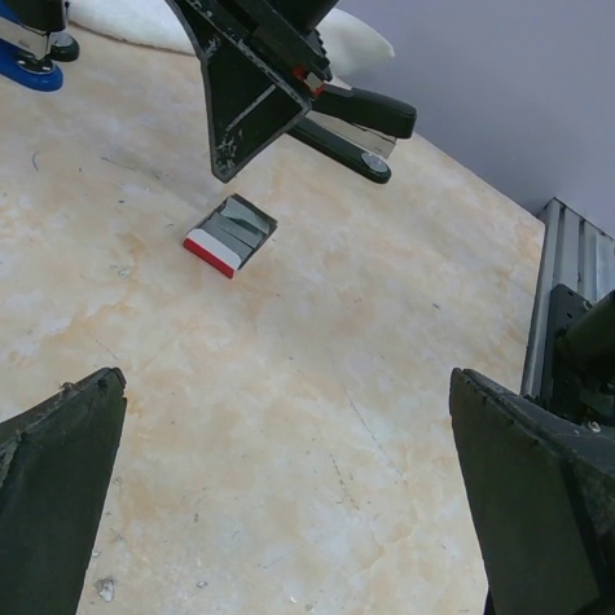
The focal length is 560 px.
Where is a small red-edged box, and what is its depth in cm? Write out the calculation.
Pixel: (232, 233)
Endpoints: (209, 215), (253, 254)
Apparent size = sqrt((253 - 209)^2 + (254 - 215)^2) = 59 px
Real size: about 4.0 cm
Depth = focal length * real size / apparent size = 560 * 4.0 / 59 = 38.0 cm
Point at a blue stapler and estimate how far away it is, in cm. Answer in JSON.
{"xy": [7, 33], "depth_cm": 38.1}
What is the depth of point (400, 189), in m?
0.550
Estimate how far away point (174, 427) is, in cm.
27.6
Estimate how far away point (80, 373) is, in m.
0.273
